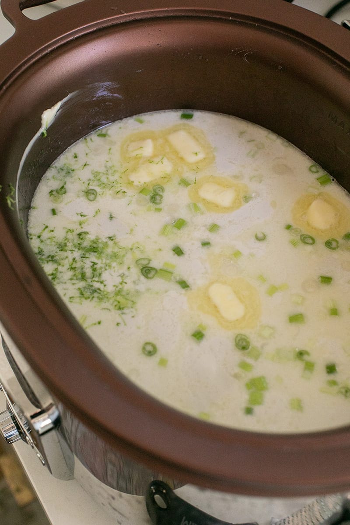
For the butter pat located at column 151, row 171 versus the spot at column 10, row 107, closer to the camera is the spot at column 10, row 107.
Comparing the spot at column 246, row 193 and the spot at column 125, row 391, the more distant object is the spot at column 246, row 193.
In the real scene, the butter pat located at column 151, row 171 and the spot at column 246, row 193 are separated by 0.07 m, point to point.
